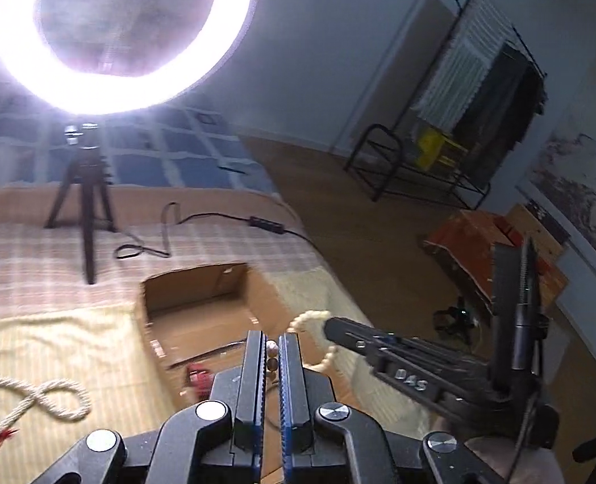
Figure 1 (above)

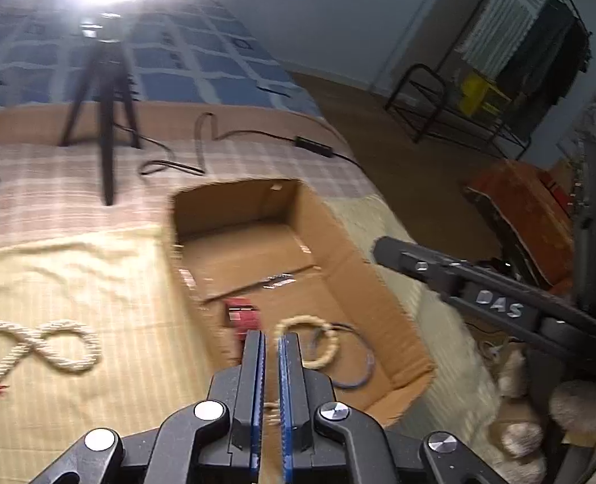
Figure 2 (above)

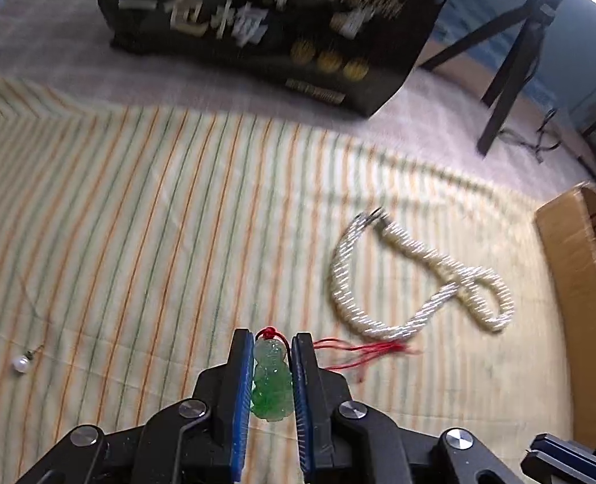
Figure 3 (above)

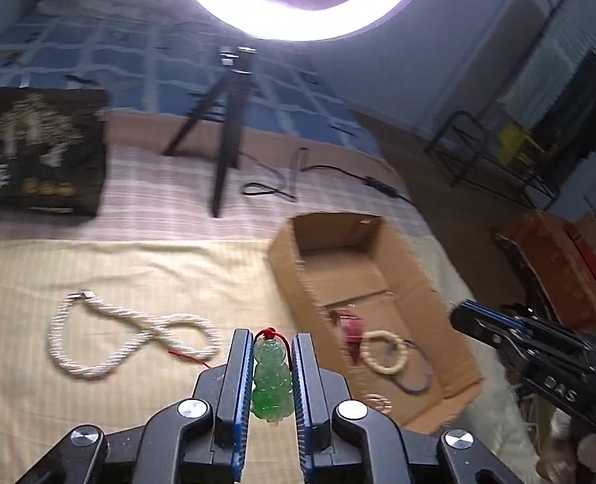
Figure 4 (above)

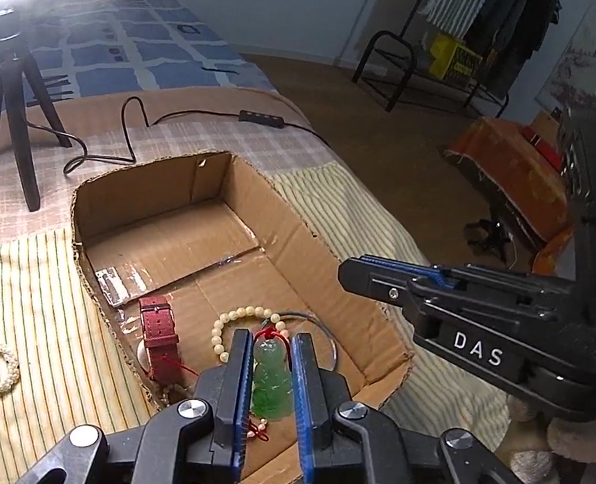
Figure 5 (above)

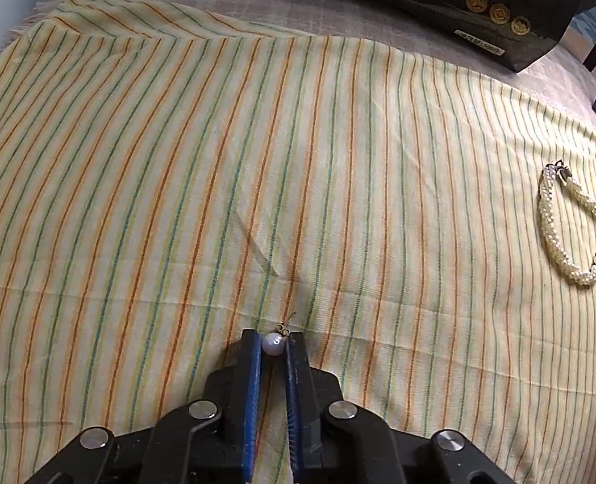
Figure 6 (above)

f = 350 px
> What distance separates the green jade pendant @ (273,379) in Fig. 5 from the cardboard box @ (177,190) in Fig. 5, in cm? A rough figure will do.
25 cm
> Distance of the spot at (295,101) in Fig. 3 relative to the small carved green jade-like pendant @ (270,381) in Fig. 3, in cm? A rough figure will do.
21 cm
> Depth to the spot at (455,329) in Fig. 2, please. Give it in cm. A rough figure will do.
44 cm
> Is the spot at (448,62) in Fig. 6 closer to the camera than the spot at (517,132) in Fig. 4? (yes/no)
yes
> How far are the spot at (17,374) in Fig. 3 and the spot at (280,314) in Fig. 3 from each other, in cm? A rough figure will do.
14 cm
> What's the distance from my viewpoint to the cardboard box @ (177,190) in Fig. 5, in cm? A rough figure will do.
32 cm
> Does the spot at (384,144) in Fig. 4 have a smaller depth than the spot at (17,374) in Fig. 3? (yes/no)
no
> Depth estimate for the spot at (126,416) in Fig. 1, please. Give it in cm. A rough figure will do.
29 cm
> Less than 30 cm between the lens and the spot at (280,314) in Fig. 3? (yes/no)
yes
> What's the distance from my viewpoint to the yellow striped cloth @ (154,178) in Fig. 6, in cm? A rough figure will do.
13 cm
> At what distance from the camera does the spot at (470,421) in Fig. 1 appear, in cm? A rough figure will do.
15 cm
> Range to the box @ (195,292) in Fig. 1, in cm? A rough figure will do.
44 cm
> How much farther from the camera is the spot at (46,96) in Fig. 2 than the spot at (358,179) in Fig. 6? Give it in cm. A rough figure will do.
27 cm
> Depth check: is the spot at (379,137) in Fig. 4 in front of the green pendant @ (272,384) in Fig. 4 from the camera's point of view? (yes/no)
no
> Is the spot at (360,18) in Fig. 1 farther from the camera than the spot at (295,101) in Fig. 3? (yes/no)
yes
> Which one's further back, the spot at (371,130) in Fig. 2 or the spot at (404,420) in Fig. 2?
the spot at (371,130) in Fig. 2
